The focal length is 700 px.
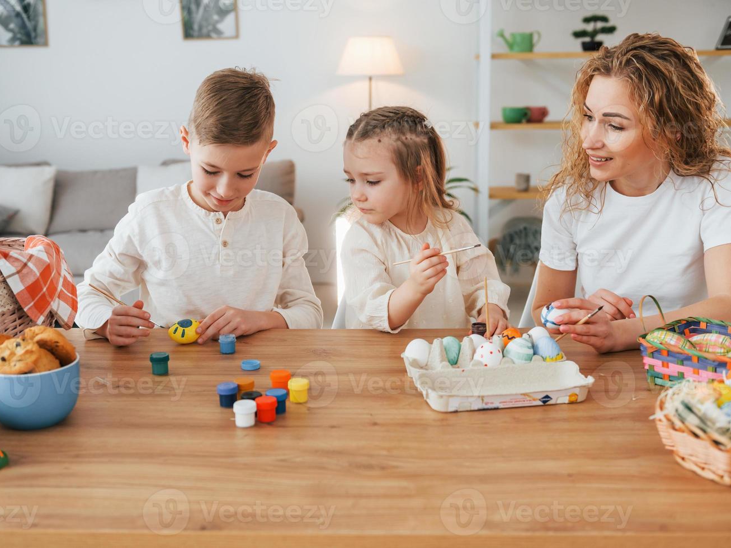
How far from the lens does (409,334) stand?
4.78 feet

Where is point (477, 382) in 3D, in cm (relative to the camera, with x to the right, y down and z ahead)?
(17, 17, 107)

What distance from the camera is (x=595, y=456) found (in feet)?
2.99

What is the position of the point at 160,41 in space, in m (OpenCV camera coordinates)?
(-1.37, -1.55, 4.61)

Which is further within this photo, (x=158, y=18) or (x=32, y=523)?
(x=158, y=18)

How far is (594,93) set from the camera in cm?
163

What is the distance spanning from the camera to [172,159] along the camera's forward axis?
4.55 m

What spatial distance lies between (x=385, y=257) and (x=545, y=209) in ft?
1.43

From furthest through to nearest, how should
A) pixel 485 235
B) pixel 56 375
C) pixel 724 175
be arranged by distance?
pixel 485 235 > pixel 724 175 > pixel 56 375

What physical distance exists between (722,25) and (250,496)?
15.5 feet

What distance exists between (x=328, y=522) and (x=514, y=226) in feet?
13.4

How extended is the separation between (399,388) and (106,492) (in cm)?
49

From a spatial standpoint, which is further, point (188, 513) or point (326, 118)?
point (326, 118)

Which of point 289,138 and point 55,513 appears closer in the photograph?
point 55,513

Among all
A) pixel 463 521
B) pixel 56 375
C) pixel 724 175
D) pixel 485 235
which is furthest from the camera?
pixel 485 235

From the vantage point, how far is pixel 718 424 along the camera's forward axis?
838 millimetres

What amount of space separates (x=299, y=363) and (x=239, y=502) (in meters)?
0.48

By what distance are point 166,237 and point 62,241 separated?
8.31 ft

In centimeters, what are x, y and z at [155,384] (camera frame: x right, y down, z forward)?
(-35, 19, 116)

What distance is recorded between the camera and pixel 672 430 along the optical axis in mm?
874

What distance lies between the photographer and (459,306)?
1.75 meters

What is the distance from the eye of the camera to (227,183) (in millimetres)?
1583

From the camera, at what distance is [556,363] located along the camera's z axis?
1.11 metres
